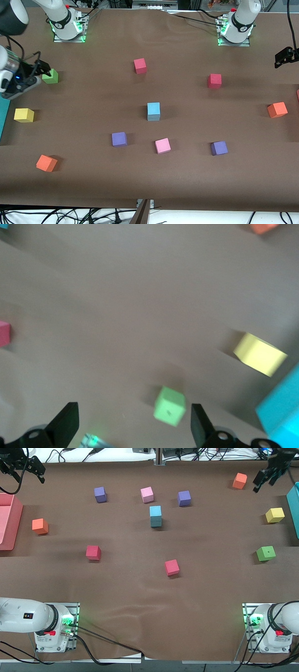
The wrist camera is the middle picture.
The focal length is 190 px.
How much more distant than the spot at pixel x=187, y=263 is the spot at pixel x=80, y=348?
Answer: The spot at pixel x=80, y=348 sits 9.0 cm further back.
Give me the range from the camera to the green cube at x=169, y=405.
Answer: The green cube at x=169, y=405 sits about 47.6 cm away.
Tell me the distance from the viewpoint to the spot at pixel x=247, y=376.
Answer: Looks like 49.4 cm.
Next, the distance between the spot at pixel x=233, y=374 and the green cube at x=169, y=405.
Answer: It comes to 18.6 cm.
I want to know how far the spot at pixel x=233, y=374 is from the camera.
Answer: Maybe 49.6 cm.
